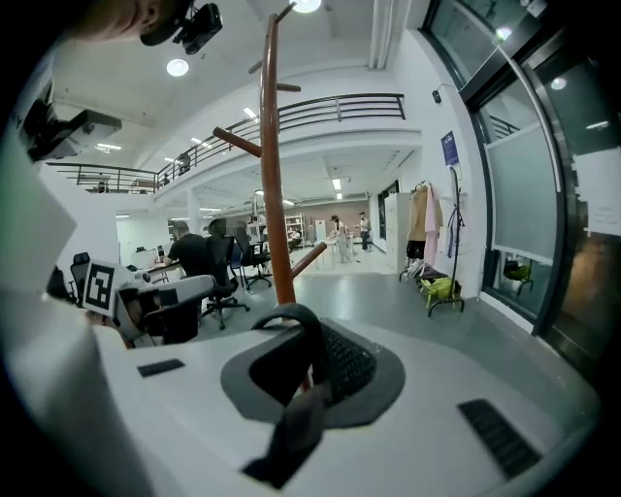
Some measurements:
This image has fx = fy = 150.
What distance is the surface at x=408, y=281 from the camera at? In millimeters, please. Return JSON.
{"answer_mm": 2382}
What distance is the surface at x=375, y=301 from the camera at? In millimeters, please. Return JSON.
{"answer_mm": 1946}
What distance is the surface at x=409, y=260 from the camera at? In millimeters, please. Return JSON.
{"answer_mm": 2247}
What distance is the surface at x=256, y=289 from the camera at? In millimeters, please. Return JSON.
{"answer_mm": 2588}
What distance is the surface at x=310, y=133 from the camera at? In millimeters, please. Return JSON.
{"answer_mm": 2395}
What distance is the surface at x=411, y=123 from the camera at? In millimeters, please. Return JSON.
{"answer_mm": 1984}
